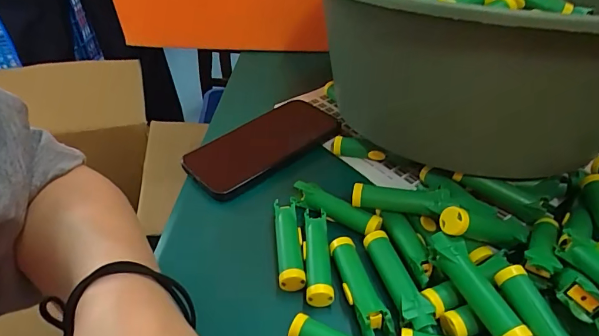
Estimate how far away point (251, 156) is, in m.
0.42
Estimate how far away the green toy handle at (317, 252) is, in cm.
31.3
